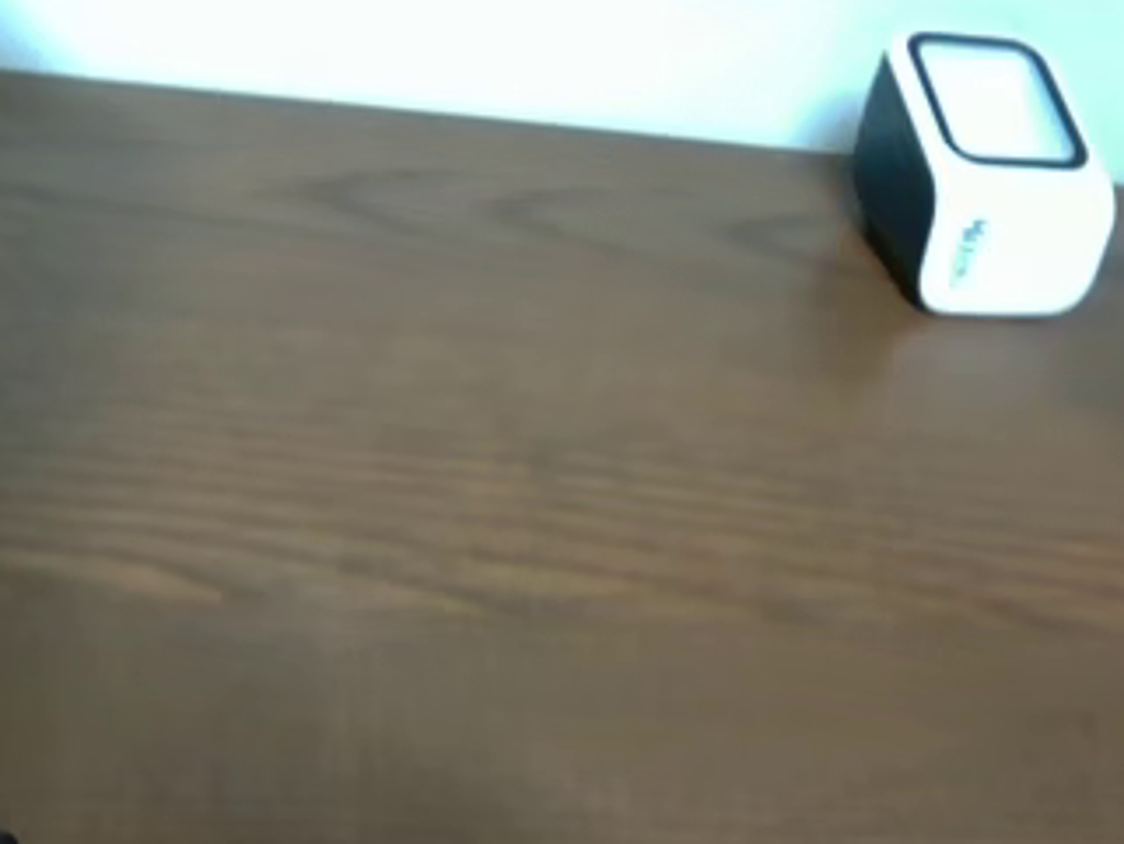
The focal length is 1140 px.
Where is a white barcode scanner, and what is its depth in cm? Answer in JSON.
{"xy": [982, 180], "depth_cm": 46.2}
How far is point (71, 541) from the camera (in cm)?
33.3
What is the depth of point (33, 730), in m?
0.285
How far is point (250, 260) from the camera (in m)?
0.454
